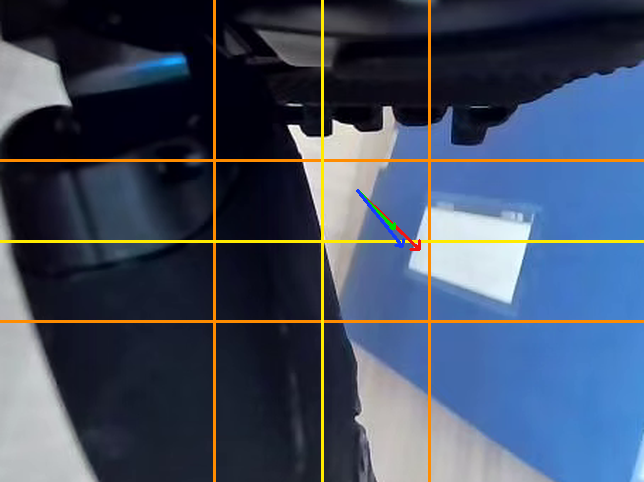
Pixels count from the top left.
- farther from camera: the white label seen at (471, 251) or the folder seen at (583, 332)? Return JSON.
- {"estimate": "white label"}
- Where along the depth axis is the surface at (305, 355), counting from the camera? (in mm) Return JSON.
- {"estimate_mm": 65}
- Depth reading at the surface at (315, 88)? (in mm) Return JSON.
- {"estimate_mm": 71}
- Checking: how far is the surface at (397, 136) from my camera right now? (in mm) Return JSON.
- {"estimate_mm": 312}
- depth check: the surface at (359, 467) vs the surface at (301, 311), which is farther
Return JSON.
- {"estimate": "surface at (359, 467)"}
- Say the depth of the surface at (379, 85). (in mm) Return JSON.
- {"estimate_mm": 67}
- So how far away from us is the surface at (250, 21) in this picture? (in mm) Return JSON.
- {"estimate_mm": 51}
